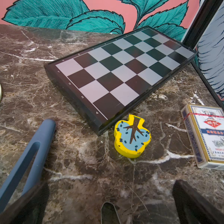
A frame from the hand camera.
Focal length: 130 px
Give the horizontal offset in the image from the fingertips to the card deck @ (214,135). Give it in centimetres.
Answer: right by 14.7 cm
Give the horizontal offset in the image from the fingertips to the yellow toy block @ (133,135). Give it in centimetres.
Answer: right by 3.1 cm
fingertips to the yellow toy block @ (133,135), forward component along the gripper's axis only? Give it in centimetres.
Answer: 7.4 cm
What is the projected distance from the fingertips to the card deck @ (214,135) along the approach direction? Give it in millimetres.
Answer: 84 mm
